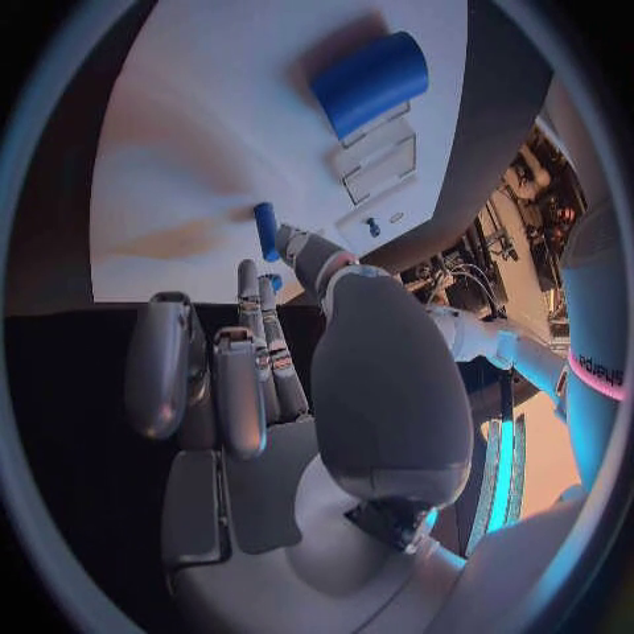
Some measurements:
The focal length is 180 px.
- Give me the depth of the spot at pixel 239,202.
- 12.8 cm
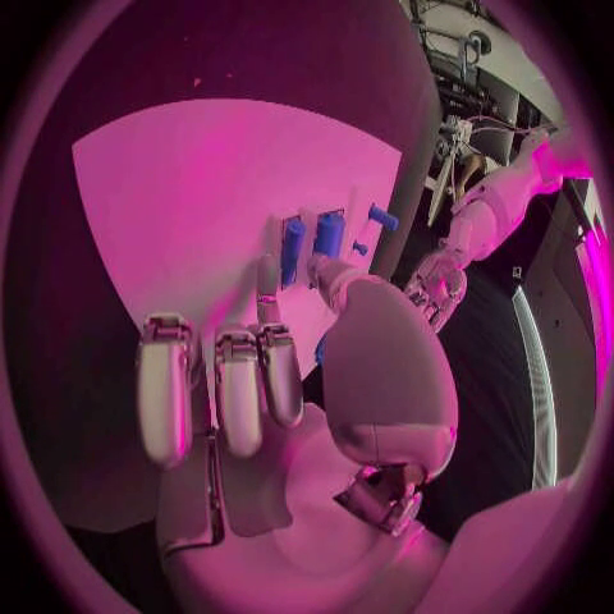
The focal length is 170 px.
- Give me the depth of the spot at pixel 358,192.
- 19.9 cm
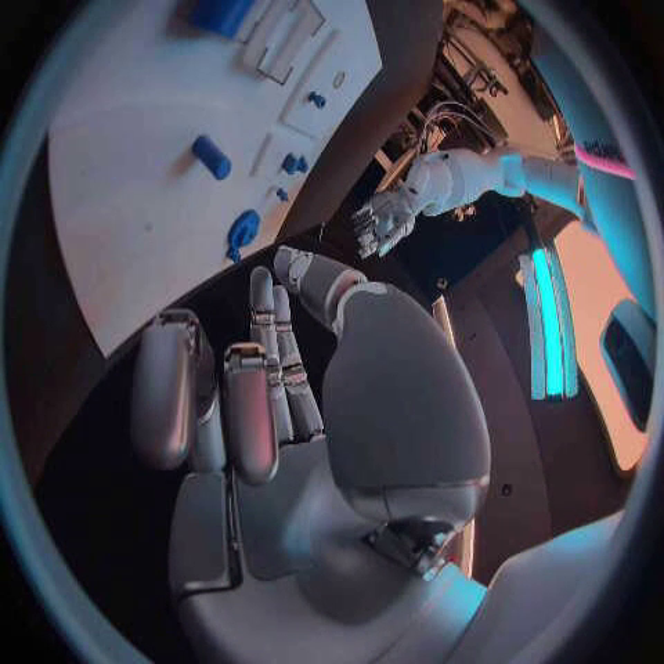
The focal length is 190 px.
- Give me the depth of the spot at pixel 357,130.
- 32.5 cm
